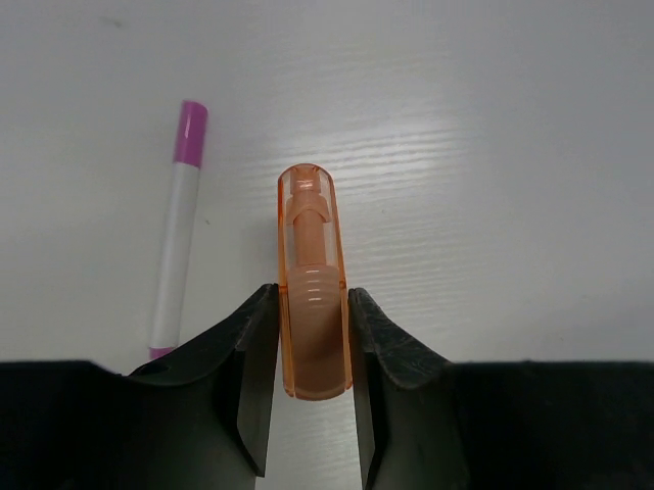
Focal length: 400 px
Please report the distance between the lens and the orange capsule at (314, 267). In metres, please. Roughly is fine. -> Somewhere near 0.14 metres.
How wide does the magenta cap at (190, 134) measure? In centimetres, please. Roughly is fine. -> Best guess: 1 centimetre.
